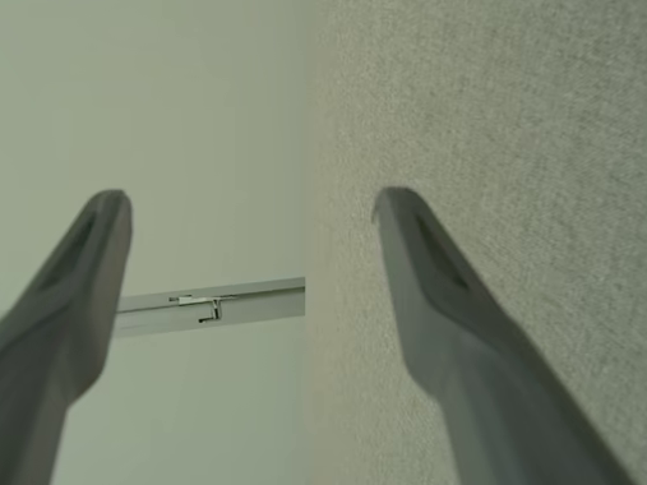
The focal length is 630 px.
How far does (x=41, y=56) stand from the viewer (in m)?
0.545

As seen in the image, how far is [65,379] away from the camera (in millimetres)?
76

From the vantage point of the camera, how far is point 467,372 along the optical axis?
0.078 m

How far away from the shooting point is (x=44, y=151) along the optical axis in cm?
59.2

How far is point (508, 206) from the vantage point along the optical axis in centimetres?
16.6

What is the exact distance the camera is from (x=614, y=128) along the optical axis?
0.123 meters

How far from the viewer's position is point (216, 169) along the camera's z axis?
652 millimetres

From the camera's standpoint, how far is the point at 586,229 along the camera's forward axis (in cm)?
13.7

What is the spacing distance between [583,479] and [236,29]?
57.5cm

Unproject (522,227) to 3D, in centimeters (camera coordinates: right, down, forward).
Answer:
(4.7, -0.4, 16.0)

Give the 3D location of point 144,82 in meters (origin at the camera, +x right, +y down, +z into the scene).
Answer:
(-0.174, -0.155, 0.592)

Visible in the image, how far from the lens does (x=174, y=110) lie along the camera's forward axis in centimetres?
61.6

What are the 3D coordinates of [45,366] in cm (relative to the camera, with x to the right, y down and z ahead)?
(-3.2, 1.5, 7.2)
